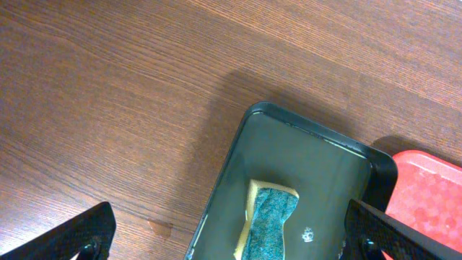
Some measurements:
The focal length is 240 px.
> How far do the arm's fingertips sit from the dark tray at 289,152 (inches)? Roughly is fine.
8 inches
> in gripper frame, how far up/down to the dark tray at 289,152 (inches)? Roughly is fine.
down: 3 inches
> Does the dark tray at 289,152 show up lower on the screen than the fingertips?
nope
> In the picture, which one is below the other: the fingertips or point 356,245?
point 356,245
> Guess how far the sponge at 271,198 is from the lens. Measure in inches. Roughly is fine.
10 inches
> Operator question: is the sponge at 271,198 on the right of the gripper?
yep
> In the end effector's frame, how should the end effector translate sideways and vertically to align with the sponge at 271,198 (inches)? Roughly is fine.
right: 2 inches and down: 4 inches
